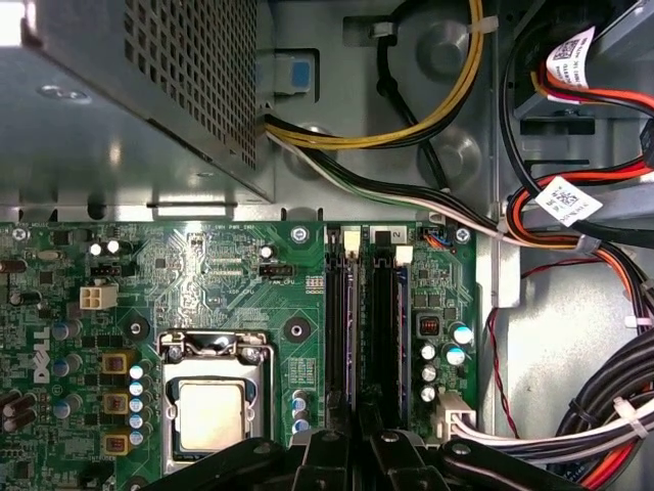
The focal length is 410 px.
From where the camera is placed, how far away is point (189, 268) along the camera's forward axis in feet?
0.611

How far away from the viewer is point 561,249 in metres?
0.158

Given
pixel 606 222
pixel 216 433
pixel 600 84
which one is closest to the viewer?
pixel 606 222

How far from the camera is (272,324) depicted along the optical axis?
0.603 ft

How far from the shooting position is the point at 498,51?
7.29 inches

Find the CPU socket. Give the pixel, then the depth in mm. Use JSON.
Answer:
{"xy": [212, 409], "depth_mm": 179}

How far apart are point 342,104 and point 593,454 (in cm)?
16.9

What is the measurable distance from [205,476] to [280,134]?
0.425 ft

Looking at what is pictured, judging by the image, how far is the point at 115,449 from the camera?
0.181 m

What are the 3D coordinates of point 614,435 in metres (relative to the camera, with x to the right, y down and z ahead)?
(0.089, 0.057, 0.124)

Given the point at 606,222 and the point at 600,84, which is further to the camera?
the point at 600,84

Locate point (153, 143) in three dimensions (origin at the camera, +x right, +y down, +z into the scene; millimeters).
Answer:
(-36, -22, 84)

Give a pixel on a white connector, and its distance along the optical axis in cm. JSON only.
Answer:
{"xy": [456, 413], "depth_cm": 15.7}

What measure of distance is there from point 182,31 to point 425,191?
0.121 meters

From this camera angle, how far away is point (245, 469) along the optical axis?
0.296 ft

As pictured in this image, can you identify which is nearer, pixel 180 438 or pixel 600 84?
pixel 600 84

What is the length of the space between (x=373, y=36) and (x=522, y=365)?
0.172m

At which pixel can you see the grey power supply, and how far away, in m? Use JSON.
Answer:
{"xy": [143, 92], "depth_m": 0.069}

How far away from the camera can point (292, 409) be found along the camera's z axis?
182 mm

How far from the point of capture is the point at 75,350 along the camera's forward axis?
0.189m
